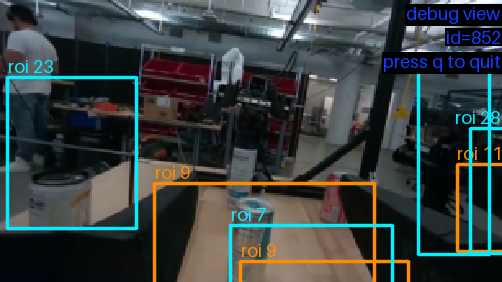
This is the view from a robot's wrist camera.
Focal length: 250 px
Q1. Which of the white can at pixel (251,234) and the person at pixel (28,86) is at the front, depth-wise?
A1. The white can

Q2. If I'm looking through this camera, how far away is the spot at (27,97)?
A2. 2.46 meters

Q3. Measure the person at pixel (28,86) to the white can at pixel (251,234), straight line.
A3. 3.12 meters

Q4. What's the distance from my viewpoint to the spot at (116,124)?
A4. 3.18 meters

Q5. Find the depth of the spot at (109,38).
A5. 4.67 meters

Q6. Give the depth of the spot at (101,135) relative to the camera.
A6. 2.98 meters

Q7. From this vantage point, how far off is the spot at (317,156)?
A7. 4.26 meters

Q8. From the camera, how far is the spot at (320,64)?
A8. 4.81 meters

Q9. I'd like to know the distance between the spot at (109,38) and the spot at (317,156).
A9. 4.35 meters

